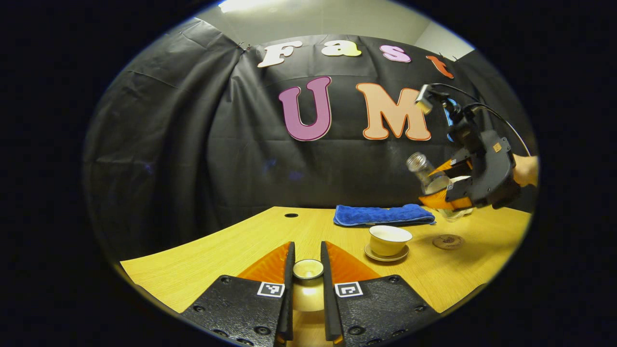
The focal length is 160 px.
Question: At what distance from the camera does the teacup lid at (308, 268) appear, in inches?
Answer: Roughly 3.9 inches.

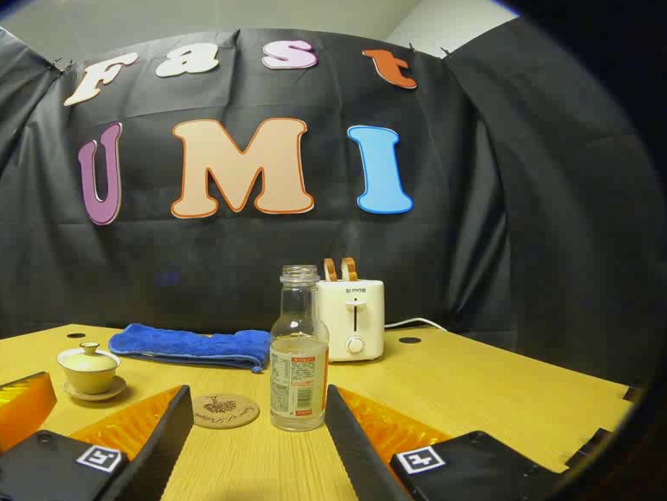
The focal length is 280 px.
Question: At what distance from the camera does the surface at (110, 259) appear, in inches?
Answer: Roughly 23.2 inches.

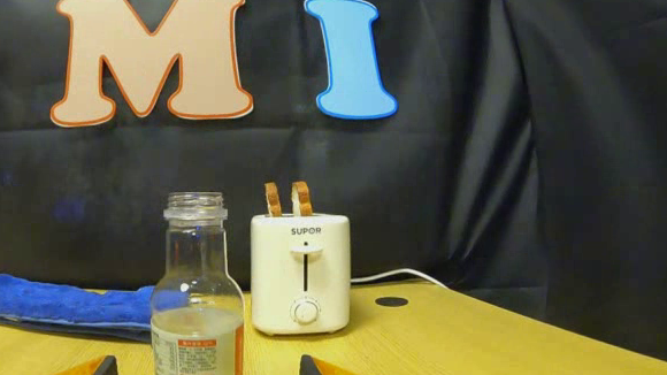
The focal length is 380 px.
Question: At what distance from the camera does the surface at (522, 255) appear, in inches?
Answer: Roughly 30.7 inches.

